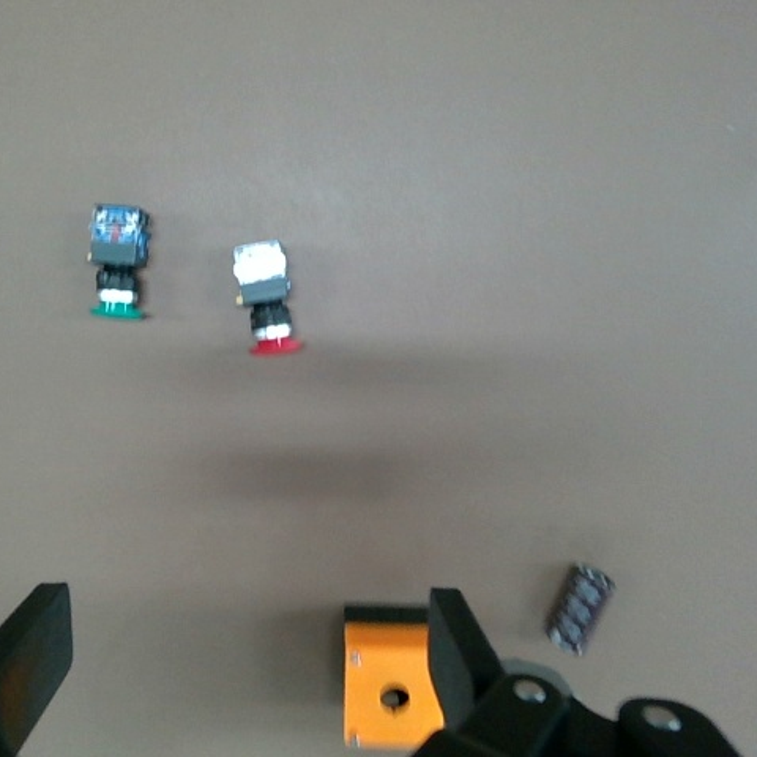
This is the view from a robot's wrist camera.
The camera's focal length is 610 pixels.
Moving the gripper left: does that take it toward the green button at pixel x=115, y=270?
=> Yes.
In which horizontal direction in the image must the orange box at pixel x=395, y=694 be moved to line up with the gripper?
=> Left.
I need the image direction: is the green button at pixel x=115, y=270 up or down from the orange box at pixel x=395, y=694 in this shot?
=> Up.
